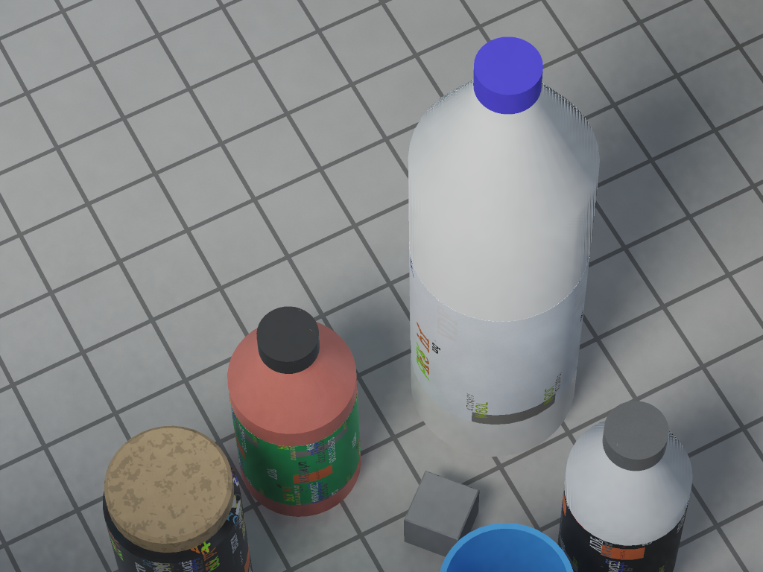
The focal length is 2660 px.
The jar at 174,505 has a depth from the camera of 1.25 m.
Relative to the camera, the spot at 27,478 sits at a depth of 1.40 m.
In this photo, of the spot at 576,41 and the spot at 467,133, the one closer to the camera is the spot at 467,133.
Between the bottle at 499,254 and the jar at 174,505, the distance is 0.19 m.
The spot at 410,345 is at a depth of 1.44 m.
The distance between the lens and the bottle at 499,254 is 1.21 m.
